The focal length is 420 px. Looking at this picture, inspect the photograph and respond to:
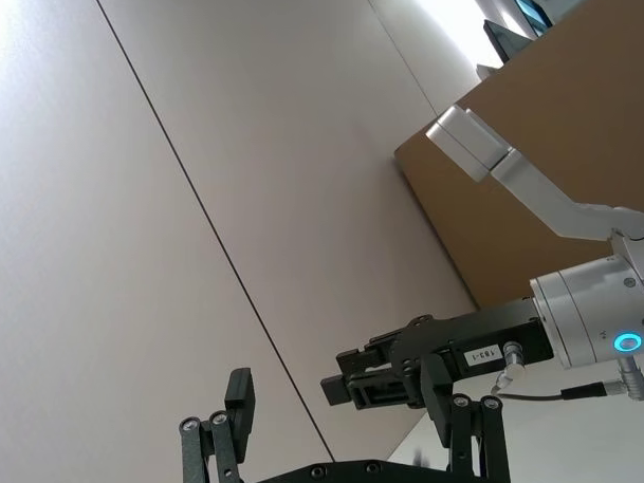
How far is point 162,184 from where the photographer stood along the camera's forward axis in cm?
61.2

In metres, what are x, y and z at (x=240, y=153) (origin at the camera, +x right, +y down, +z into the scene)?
(-0.145, -0.156, 0.741)

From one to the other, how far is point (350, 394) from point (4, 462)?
33.3cm

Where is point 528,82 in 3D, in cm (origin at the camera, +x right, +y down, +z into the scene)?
(40.2, -30.9, 80.5)

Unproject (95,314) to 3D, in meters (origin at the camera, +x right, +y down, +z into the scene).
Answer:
(-0.263, 0.085, 0.480)

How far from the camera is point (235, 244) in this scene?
25.58 inches

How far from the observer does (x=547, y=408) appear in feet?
1.847

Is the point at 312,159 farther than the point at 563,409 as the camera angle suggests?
Yes

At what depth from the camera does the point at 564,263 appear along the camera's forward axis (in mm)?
835

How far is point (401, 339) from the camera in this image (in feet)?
0.974

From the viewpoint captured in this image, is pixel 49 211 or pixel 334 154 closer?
pixel 49 211

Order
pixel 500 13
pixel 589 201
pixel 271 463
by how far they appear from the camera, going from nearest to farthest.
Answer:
pixel 271 463 < pixel 589 201 < pixel 500 13

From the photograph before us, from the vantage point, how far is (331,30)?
1.180m

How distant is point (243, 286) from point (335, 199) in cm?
31.4

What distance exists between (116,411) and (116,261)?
17.9 cm

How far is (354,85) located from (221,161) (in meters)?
0.575

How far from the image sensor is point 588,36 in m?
0.721

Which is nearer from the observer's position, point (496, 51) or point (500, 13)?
point (496, 51)

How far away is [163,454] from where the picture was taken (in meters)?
0.460

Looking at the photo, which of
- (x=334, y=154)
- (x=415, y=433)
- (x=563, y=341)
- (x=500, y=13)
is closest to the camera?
(x=563, y=341)

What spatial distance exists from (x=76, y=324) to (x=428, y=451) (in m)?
0.508

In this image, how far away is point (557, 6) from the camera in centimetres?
324.8

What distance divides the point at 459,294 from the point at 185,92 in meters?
0.742
